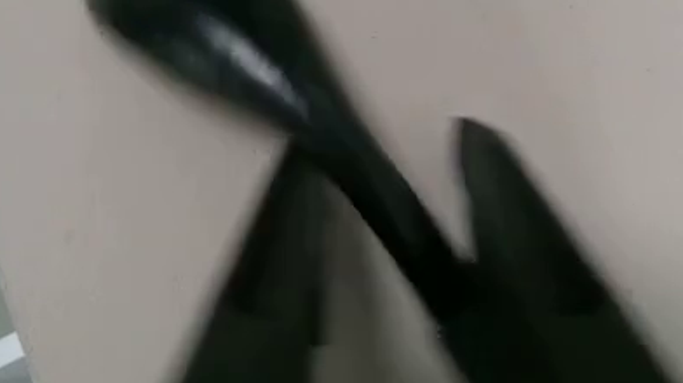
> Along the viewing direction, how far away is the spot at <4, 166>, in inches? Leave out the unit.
6.2
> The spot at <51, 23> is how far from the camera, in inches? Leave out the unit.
6.6
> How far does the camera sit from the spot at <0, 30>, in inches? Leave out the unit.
6.6
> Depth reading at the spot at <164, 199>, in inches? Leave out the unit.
6.2
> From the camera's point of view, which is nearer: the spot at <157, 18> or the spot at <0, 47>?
spot at <157, 18>
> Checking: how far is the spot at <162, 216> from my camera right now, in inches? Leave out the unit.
6.1
